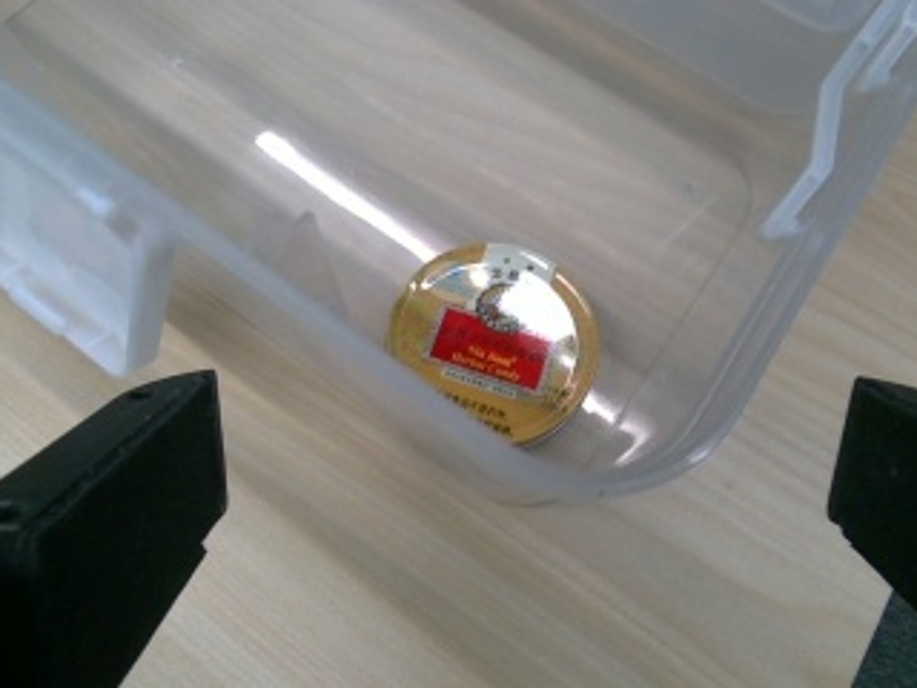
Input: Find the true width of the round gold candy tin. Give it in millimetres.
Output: 68 millimetres.
